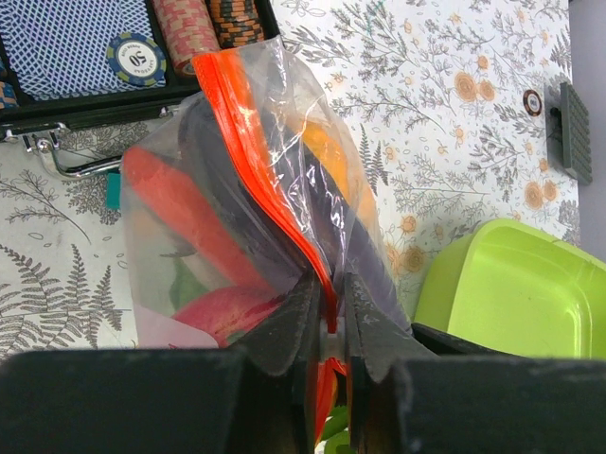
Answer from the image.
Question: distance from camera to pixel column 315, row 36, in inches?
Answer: around 16.5 in

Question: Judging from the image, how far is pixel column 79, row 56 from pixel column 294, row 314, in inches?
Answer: around 11.4 in

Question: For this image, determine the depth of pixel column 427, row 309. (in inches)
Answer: around 15.7 in

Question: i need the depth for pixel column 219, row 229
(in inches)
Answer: around 6.6 in

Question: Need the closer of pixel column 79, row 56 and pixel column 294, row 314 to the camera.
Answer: pixel column 294, row 314

